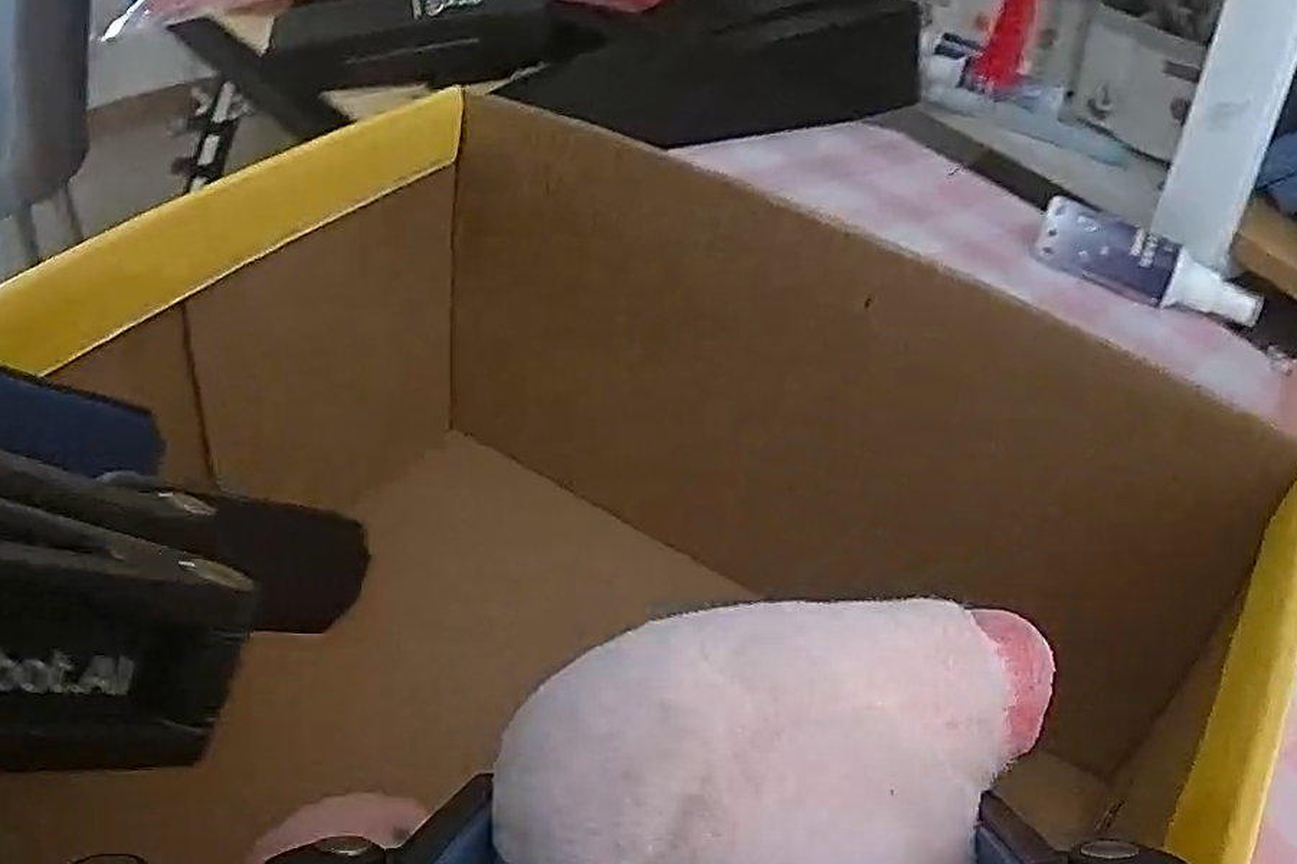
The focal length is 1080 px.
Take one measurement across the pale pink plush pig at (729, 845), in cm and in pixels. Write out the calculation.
Real size ≈ 5.2 cm
Endpoints: (497, 842), (972, 850)
Apparent size = √((972 - 497)² + (850 - 842)²) = 475 px
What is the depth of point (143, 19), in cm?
63.1
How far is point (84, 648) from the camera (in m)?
0.08
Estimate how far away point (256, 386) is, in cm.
25.1
